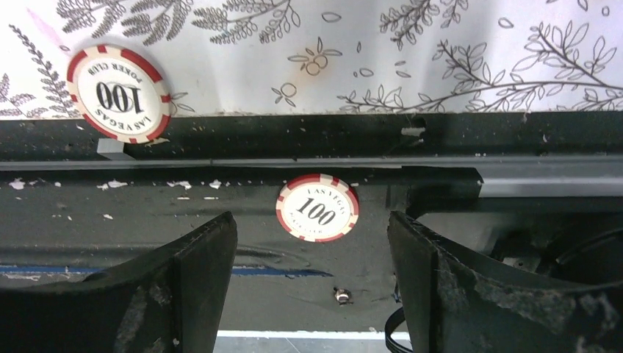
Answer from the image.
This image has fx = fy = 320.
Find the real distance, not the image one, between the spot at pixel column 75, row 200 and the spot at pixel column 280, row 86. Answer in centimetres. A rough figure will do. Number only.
12
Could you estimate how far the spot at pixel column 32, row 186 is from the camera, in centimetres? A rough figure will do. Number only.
16
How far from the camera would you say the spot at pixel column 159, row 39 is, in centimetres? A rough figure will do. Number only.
12
